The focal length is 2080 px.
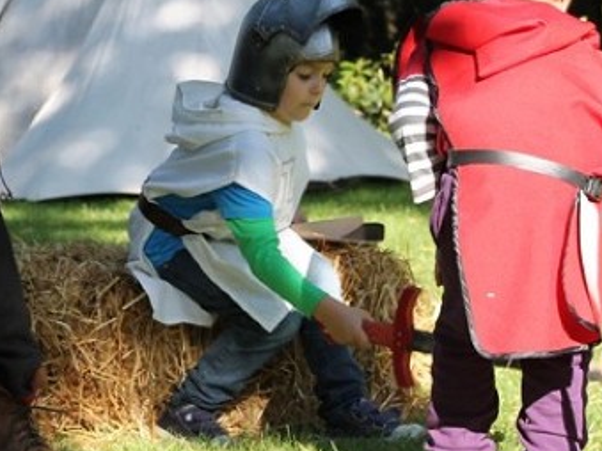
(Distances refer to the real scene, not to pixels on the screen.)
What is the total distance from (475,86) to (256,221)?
3.02ft

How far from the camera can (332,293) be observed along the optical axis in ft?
16.7

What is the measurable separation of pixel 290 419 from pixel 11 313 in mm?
1126

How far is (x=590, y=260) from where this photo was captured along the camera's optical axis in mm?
4207

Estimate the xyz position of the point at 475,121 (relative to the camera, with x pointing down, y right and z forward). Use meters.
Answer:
(-0.21, 0.35, 4.23)

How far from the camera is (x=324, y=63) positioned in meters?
5.10

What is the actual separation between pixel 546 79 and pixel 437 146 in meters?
0.29

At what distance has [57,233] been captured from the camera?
9363 mm

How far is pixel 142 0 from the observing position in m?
11.1

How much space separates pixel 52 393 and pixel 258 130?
2.92 ft

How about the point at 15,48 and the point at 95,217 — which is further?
the point at 15,48

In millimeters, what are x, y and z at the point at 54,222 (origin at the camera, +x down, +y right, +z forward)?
(-12, -1171, 9819)

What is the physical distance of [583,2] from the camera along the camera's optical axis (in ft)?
87.1

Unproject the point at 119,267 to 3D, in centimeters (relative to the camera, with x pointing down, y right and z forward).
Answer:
(11, -47, 543)

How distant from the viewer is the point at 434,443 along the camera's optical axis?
4.36 metres

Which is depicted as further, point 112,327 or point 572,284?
point 112,327

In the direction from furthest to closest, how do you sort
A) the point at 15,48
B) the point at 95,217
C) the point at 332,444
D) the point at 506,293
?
the point at 15,48
the point at 95,217
the point at 332,444
the point at 506,293

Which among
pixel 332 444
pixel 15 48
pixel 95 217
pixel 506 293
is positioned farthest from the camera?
pixel 15 48

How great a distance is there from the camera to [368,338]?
177 inches

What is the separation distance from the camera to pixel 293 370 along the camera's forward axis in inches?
216

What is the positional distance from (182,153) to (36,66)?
660cm

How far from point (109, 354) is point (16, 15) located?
22.2ft

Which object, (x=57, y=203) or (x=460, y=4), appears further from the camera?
(x=57, y=203)
